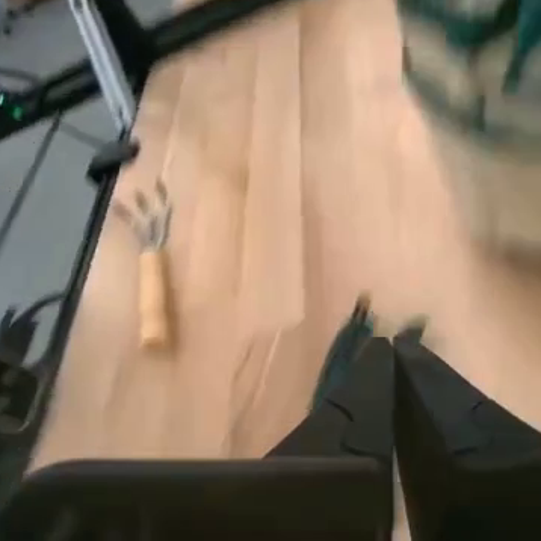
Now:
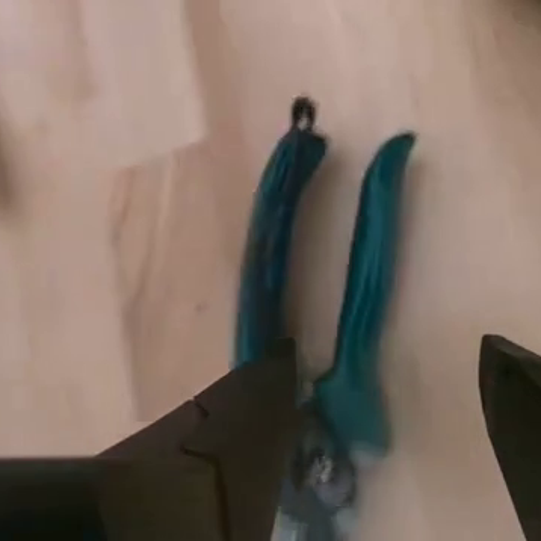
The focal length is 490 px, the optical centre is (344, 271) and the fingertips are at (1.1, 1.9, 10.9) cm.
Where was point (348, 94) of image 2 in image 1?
[390, 299]
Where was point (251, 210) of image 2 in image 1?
[322, 363]
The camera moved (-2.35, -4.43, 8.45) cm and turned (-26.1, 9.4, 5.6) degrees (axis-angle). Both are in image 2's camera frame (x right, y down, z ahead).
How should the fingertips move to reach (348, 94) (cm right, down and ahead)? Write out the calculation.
In image 1: (390, 299)
Lens distortion: small
With the camera's turn undone = (390, 299) rotated by (26.1, -9.4, -5.6) degrees = (300, 64)
Parallax in x = 300 - 348 = -48 px
Pixels from centre = 300 - 344 = -44 px
Depth = (focal length * move right - pixels from centre * move ahead) / parallax = (490 * (-2.35) - (-44) * 8.45) / (-48) = (-1151.5 - (-371.8)) / (-48) = -779.7 / (-48) = 16.2 cm
Right of the camera = (x - centre x) * depth / focal length = (348 - 344) * 16.2 / 490 = 0.1 cm
Down from the camera = (y - centre y) * depth / focal length = (94 - 271) * 16.2 / 490 = -5.9 cm
Offset = (right, down, depth) - fingertips = (0.1, -5.9, 16.2) - (1.1, 1.9, 10.9) = (-1.0, -7.8, 5.3) cm
Would closing now pinch that exact spot? no
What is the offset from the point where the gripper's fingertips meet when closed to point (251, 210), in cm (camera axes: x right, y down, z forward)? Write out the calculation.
In image 1: (322, 363)
Lens distortion: small
With the camera's turn undone = (322, 363) rotated by (26.1, -9.4, -5.6) degrees = (236, 141)
Parallax in y = 141 - 210 = -69 px
Pixels from centre = 141 - 271 = -130 px
Depth = (focal length * move down - pixels from centre * move ahead) / parallax = (490 * (-4.43) - (-130) * 8.45) / (-69) = (-2170.7 - (-1098.5)) / (-69) = -1072.2 / (-69) = 15.5 cm
Right of the camera = (x - centre x) * depth / focal length = (251 - 344) * 15.5 / 490 = -2.9 cm
Down from the camera = (y - centre y) * depth / focal length = (210 - 271) * 15.5 / 490 = -1.9 cm
Offset = (right, down, depth) - fingertips = (-2.9, -1.9, 15.5) - (1.1, 1.9, 10.9) = (-4.0, -3.8, 4.6) cm
Would closing now pinch that exact spot? no
